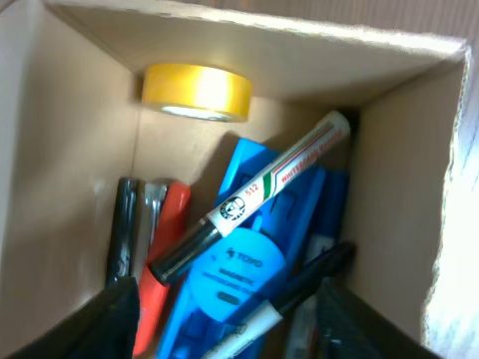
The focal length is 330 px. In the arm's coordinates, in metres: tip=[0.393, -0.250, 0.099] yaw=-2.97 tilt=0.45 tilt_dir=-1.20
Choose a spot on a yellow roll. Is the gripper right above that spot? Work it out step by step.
Yellow roll: pixel (197, 91)
Where the gripper would land: (236, 240)
Error right in the image ≈ -0.018 m
Error up in the image ≈ 0.073 m
Image right, in the arm's axes = (cos(yaw), sin(yaw)) = (cos(-2.97), sin(-2.97)) = (-0.985, -0.171)
Image up, in the arm's axes = (-sin(yaw), cos(yaw)) = (0.171, -0.985)
Move = error right × image right + error up × image up = -0.018 × (-0.985, -0.171) + 0.073 × (0.171, -0.985) = (0.030, -0.069) m
Goal = tip + move = (0.393, -0.250) + (0.030, -0.069) = (0.423, -0.319) m
Distance to move = √(0.030² + (-0.069)²) = 0.075 m
Lined up (within 0.02 m)? 0.075 ≥ 0.02, so no
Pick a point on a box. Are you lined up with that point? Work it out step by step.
Box: pixel (61, 133)
Where the gripper would land: (236, 240)
Error right in the image ≈ -0.068 m
Error up in the image ≈ 0.051 m
Image right, in the arm's axes = (cos(yaw), sin(yaw)) = (cos(-2.97), sin(-2.97)) = (-0.985, -0.171)
Image up, in the arm's axes = (-sin(yaw), cos(yaw)) = (0.171, -0.985)
Move = error right × image right + error up × image up = -0.068 × (-0.985, -0.171) + 0.051 × (0.171, -0.985) = (0.076, -0.039) m
Goal = tip + move = (0.393, -0.250) + (0.076, -0.039) = (0.469, -0.289) m
Distance to move = √(0.076² + (-0.039)²) = 0.085 m
Lined up (within 0.02 m)? 0.085 ≥ 0.02, so no
